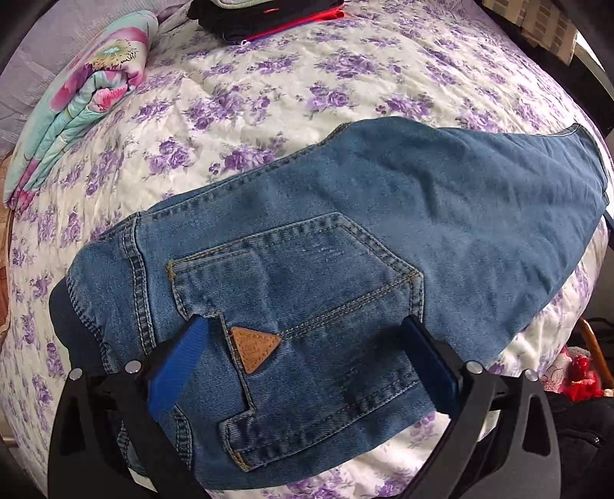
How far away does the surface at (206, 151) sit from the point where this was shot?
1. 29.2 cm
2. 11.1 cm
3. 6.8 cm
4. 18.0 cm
4
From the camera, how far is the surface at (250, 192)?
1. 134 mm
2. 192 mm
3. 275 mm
1
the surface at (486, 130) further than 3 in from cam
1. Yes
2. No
1
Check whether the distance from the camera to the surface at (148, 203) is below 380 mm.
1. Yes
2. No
1
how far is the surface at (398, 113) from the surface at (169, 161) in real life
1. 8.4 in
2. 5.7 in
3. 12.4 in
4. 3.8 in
1
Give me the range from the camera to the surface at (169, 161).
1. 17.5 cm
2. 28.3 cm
1
